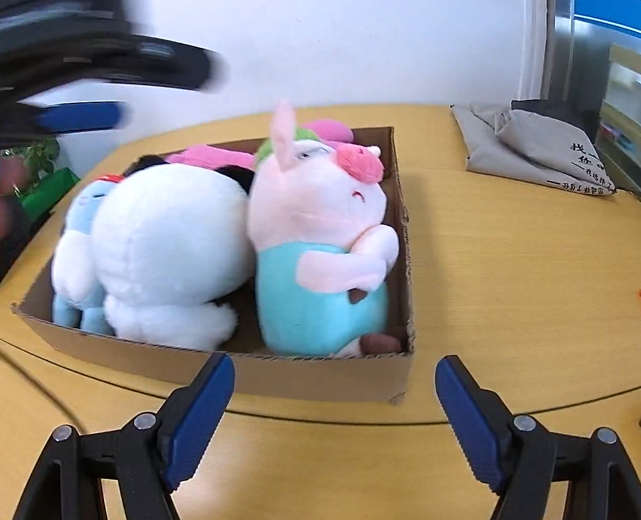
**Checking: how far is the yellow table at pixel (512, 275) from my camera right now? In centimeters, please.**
30.7 centimeters

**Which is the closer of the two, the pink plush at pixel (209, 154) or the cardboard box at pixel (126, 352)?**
the cardboard box

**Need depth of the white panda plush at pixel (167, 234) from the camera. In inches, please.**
8.3 inches

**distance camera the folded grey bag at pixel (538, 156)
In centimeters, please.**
42.7 centimeters

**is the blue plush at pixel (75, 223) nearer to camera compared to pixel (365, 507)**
no

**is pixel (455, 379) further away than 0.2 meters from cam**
no

